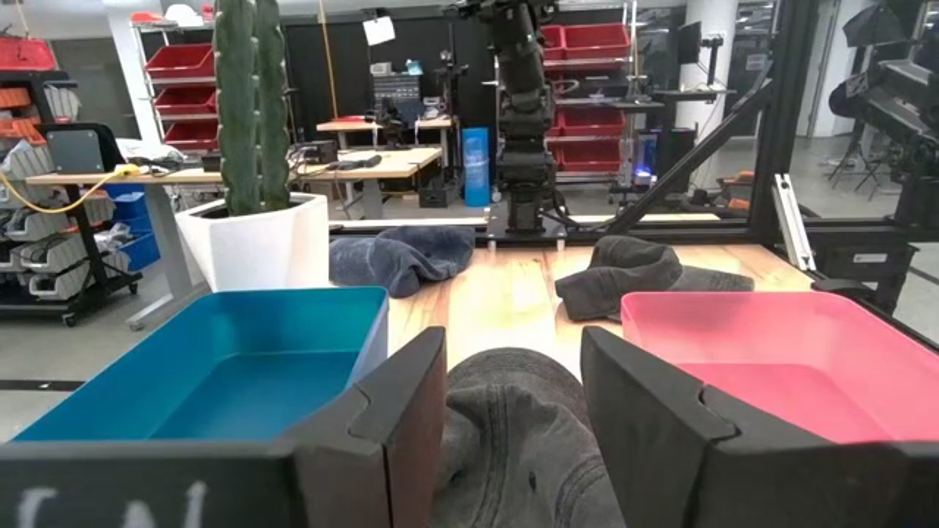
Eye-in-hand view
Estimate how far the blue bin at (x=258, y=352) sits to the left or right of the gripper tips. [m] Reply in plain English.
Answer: Measured sideways from the fingers, the position of the blue bin at (x=258, y=352) is 0.229 m left.
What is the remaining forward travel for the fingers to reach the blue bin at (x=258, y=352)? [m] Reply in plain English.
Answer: Projected onto the approach axis, the distance from the fingertips to the blue bin at (x=258, y=352) comes to 0.324 m.
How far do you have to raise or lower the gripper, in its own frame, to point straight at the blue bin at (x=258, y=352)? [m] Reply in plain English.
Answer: In the gripper frame, the vertical correction needed to align with the blue bin at (x=258, y=352) is 0.188 m down.
